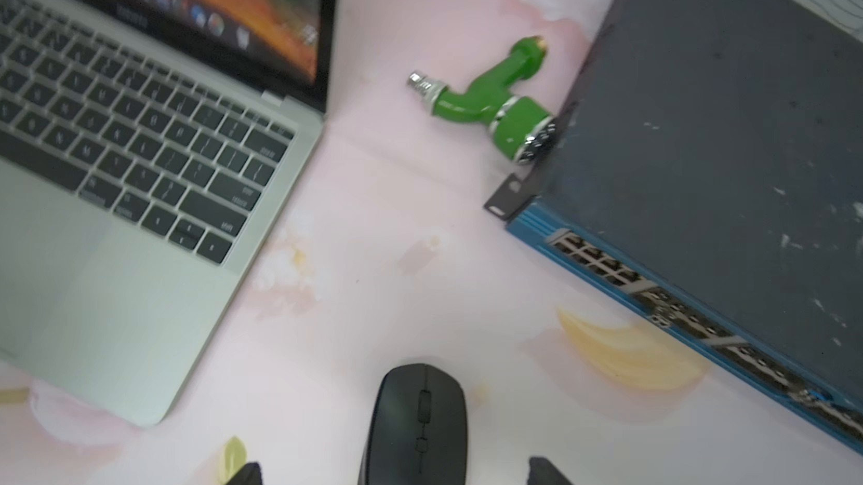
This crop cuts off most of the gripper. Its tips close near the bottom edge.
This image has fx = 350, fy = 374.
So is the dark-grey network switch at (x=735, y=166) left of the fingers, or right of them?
right
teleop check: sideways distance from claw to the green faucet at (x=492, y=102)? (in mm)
71 to the right
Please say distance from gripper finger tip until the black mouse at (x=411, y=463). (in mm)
107
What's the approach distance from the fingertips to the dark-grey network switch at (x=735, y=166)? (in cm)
20.1
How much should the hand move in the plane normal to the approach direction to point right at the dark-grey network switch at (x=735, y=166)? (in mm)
247 to the right, 45 up
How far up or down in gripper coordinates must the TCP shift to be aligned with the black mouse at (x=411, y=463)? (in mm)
82 down
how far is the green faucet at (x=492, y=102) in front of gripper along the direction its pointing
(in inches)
8.8
